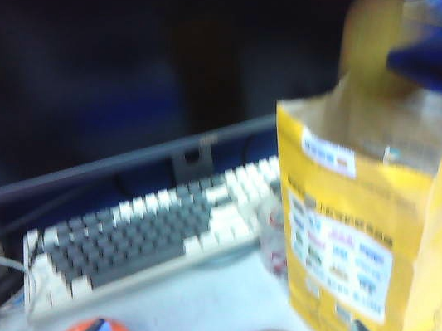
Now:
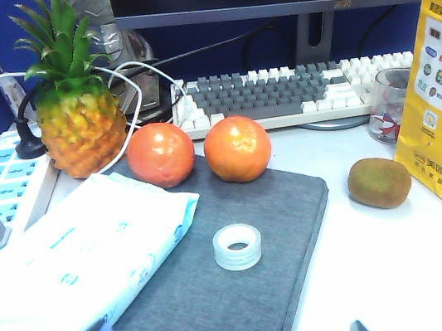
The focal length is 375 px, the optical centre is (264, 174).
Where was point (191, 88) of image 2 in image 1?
[49, 241]
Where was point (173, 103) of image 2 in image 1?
[25, 268]
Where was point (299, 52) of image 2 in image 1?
[178, 171]
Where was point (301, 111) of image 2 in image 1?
[183, 252]
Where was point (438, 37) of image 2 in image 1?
[302, 212]
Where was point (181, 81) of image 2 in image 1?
[35, 232]
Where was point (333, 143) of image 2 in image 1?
[224, 286]
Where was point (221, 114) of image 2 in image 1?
[85, 278]
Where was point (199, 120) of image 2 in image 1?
[57, 293]
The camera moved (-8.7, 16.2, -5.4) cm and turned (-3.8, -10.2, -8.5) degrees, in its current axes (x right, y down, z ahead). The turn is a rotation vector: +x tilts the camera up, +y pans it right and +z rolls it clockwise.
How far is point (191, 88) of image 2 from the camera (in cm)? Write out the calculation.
Match in image 1: (49, 241)
Lens distortion: small
With the camera's turn undone = (49, 241) rotated by (3.8, 10.2, 8.5) degrees = (126, 186)
Shift in y = 186 - 88 = 98 px
Pixels from centre = 186 - 174 = 12 px
Depth = (focal length * move down - pixels from centre * move ahead) / shift = (375 * 16.2 - 12 * (-5.4)) / 98 = (6075 - (-64.8)) / 98 = 6139.8 / 98 = 62.7 cm
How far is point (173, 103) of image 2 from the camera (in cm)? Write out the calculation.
Match in image 1: (25, 268)
Lens distortion: small
With the camera's turn undone = (25, 268) rotated by (3.8, 10.2, 8.5) degrees = (104, 207)
Shift in y = 207 - 103 = 104 px
Pixels from centre = 207 - 174 = 33 px
Depth = (focal length * move down - pixels from centre * move ahead) / shift = (375 * 16.2 - 33 * (-5.4)) / 104 = (6075 - (-178.2)) / 104 = 6253.2 / 104 = 60.1 cm
